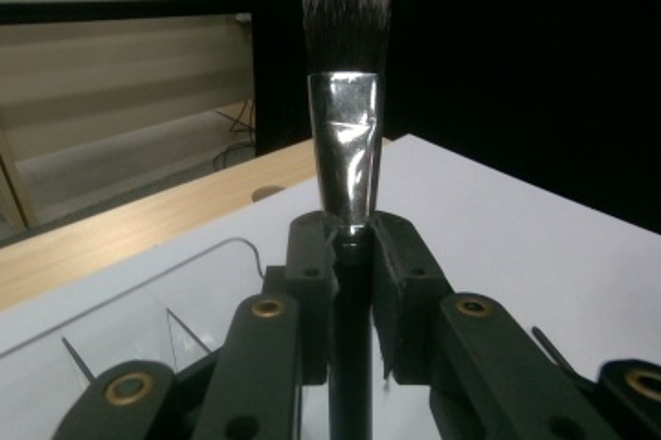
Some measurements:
Set the gripper width for the silver ferrule: how wide is it? [millimetres] About 13 mm across.
Estimate the camera's range to the silver ferrule. [millimetres] Somewhere near 81 mm.
The silver ferrule: how long? [millimetres] Roughly 33 mm.
